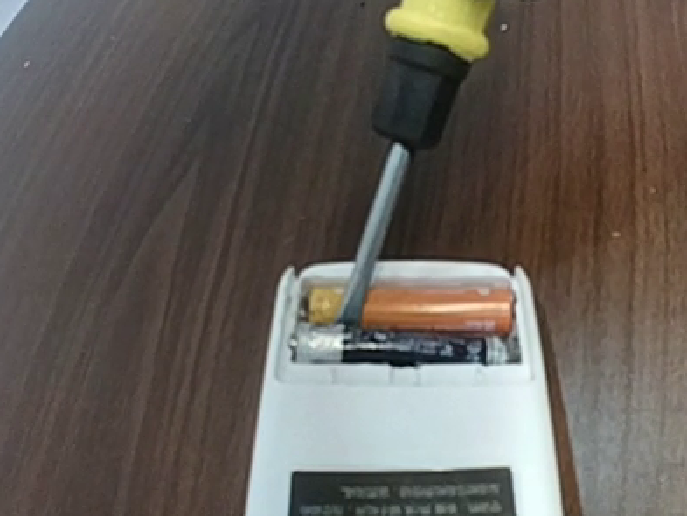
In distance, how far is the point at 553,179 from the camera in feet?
0.47

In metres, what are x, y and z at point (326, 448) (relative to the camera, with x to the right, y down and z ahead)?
(-0.003, 0.032, 0.096)

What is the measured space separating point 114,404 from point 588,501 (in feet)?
0.47

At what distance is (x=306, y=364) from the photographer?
108mm

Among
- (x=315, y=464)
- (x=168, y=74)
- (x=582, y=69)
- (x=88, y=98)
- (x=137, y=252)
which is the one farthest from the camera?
(x=88, y=98)

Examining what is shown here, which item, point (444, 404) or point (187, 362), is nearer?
point (444, 404)

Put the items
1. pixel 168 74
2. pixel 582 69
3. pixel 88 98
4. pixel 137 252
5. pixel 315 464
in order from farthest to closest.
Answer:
pixel 88 98 → pixel 168 74 → pixel 137 252 → pixel 582 69 → pixel 315 464

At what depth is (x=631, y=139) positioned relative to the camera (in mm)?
138

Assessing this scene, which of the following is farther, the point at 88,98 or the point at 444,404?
the point at 88,98

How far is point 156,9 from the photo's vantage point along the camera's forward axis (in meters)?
0.33

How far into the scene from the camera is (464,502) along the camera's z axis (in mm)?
87

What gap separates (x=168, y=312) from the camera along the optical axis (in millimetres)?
185

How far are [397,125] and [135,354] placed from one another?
0.409 ft

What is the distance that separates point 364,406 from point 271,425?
0.02m

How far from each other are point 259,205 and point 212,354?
0.168 feet

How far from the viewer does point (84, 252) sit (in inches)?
8.93

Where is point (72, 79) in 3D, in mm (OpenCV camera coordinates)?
(-175, -113, 341)

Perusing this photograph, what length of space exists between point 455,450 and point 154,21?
1.026ft

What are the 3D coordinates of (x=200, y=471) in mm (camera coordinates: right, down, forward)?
(-39, 57, 149)

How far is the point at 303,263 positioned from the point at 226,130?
0.264 feet

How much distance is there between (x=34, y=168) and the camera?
298mm

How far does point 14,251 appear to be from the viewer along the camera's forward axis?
262 millimetres
